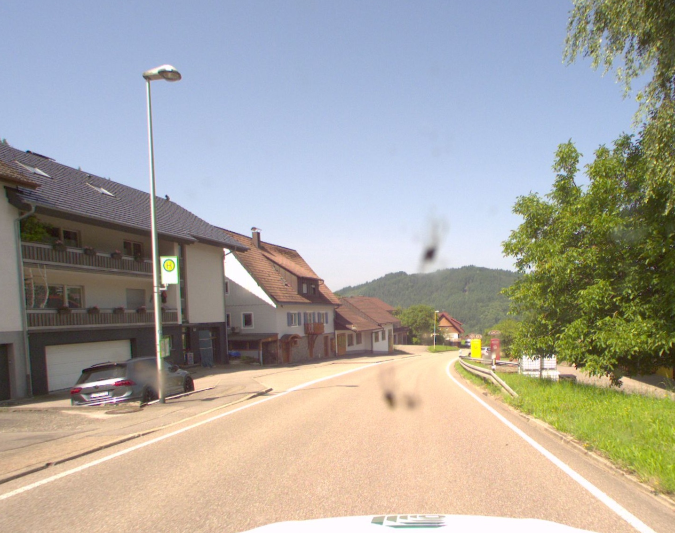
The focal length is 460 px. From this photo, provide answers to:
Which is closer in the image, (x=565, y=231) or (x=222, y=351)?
(x=565, y=231)

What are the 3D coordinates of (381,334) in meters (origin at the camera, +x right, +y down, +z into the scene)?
(6.88, 10.16, 67.99)

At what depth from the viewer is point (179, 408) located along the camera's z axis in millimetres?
11244

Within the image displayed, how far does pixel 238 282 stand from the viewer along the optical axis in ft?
139

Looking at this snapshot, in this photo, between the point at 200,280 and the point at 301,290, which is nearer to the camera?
the point at 200,280

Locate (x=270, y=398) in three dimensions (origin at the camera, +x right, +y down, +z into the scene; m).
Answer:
(-1.87, 3.76, 13.14)

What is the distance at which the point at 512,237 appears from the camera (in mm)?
13690

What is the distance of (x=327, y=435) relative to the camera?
24.2 feet

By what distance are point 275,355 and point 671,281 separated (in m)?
33.7

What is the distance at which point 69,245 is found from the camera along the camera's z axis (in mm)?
25178

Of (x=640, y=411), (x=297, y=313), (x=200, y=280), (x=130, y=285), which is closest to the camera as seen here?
(x=640, y=411)

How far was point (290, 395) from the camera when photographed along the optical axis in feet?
44.9

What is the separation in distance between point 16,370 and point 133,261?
26.6ft

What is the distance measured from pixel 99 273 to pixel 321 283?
105ft

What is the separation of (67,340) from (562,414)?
70.8 ft

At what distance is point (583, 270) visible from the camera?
1290 cm

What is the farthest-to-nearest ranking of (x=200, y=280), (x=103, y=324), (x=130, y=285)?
(x=200, y=280)
(x=130, y=285)
(x=103, y=324)

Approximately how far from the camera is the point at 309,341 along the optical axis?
46291 millimetres

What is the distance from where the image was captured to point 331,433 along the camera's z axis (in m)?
7.64

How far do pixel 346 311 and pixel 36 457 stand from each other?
55116mm

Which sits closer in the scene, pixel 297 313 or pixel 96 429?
pixel 96 429

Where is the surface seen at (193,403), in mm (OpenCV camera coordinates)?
(-3710, 3557, 12211)

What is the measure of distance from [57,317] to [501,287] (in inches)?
746
